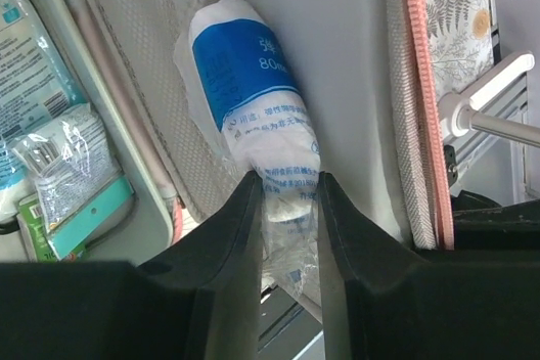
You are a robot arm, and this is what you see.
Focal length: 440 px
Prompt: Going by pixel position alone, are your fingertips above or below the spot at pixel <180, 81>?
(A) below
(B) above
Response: A

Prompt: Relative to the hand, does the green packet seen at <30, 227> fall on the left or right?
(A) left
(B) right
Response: A

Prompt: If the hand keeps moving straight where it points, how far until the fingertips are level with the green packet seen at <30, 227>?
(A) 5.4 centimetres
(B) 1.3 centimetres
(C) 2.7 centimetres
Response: A

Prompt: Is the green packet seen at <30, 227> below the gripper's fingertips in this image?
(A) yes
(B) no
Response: A

